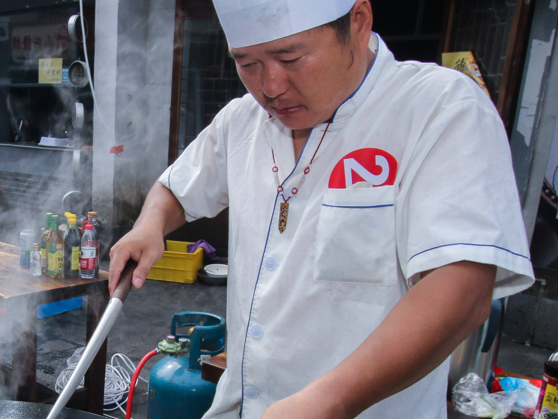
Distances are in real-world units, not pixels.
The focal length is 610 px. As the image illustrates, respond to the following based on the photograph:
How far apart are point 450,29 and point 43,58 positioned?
21.0 ft

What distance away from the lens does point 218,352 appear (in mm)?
3408

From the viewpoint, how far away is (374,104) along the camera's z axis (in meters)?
1.71

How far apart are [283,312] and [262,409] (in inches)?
12.3

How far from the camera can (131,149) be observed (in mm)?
8277

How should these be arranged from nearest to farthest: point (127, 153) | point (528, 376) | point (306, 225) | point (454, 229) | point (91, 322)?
point (454, 229) → point (306, 225) → point (91, 322) → point (528, 376) → point (127, 153)

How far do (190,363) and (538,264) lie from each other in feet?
13.4

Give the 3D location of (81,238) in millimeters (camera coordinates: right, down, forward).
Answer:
(-1506, 212, 4500)

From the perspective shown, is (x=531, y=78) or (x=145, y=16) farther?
(x=145, y=16)

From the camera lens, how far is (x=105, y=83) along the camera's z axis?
8.12m

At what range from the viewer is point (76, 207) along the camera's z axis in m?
8.62

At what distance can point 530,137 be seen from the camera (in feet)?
20.4

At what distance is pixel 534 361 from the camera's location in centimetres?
601

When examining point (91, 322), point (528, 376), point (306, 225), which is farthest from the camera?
point (528, 376)

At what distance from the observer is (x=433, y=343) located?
1350 millimetres

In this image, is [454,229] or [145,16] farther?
[145,16]

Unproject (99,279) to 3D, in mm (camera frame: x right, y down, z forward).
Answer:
(-1378, 527, 4532)

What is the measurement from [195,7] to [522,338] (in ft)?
16.9

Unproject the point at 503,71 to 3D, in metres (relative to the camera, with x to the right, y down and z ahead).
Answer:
(1.72, -1.08, 5.86)

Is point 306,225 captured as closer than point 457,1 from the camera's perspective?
Yes

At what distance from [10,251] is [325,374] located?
477 cm

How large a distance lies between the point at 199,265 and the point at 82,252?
11.8 feet

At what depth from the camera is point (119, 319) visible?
6.30m
